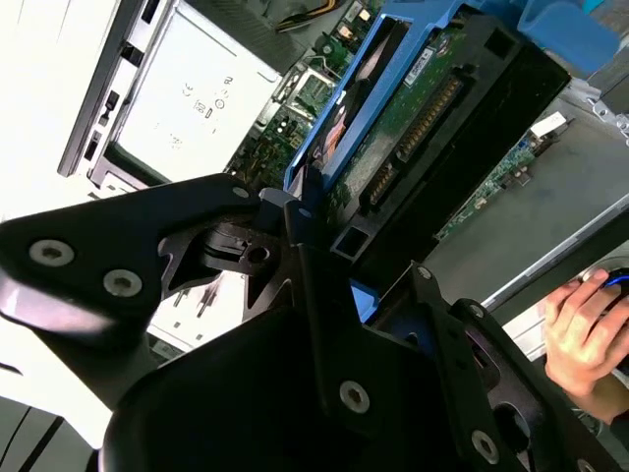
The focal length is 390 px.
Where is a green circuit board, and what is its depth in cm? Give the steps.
Location: (430, 68)
Opposite edges: (326, 208), (459, 30)
Size in the image = √((459 − 326)² + (208 − 30)²) = 222 px
Actual size ≈ 6.8 cm
Depth = focal length × actual size / size in the image = 390 × 6.8 / 222 = 11.9 cm
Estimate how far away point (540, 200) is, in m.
0.366
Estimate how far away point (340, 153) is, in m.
0.150
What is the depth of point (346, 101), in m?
0.181
